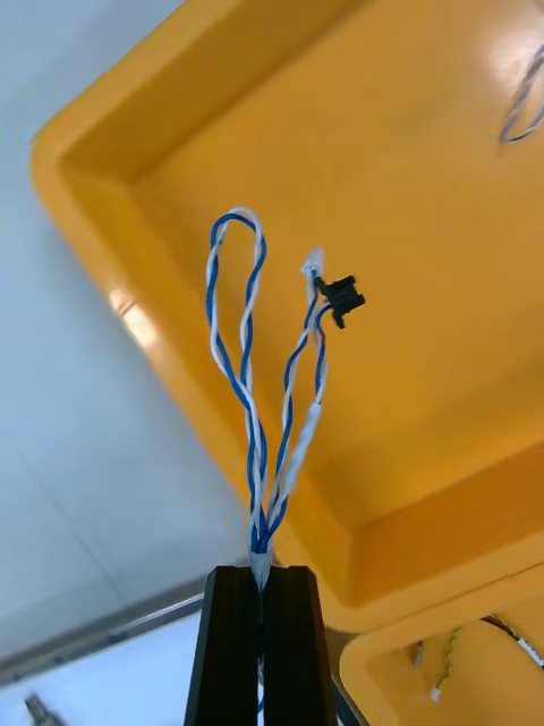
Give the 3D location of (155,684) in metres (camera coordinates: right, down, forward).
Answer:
(-0.086, 0.259, 0.355)

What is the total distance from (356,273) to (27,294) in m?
0.221

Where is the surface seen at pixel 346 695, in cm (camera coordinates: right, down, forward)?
(5.6, 22.2, 29.5)

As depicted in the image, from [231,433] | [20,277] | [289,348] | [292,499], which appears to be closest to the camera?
[231,433]

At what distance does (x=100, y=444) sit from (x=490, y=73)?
0.329 m

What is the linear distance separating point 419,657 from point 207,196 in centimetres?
33.8

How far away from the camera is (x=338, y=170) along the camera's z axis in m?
0.254

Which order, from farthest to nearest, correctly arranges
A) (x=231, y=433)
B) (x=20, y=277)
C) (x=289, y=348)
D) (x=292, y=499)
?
(x=20, y=277), (x=289, y=348), (x=292, y=499), (x=231, y=433)

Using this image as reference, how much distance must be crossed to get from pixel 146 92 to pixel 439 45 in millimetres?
155

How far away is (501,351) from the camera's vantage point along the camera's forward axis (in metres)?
0.260

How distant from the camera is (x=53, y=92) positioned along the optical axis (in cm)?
27.3

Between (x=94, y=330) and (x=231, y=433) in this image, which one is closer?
(x=231, y=433)

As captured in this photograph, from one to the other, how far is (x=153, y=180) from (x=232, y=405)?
0.478ft

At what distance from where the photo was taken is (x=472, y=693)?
12.20 inches

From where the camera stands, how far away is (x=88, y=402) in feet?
1.038

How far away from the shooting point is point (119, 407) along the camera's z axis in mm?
313

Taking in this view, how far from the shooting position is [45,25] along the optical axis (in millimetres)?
266

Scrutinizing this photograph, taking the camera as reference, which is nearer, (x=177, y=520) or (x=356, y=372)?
(x=356, y=372)

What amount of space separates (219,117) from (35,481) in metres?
0.286

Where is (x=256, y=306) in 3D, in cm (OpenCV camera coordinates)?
(-0.4, -3.5, 27.9)

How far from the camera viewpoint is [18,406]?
32.6 centimetres

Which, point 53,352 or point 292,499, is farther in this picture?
point 53,352

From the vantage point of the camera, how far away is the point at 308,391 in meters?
0.285
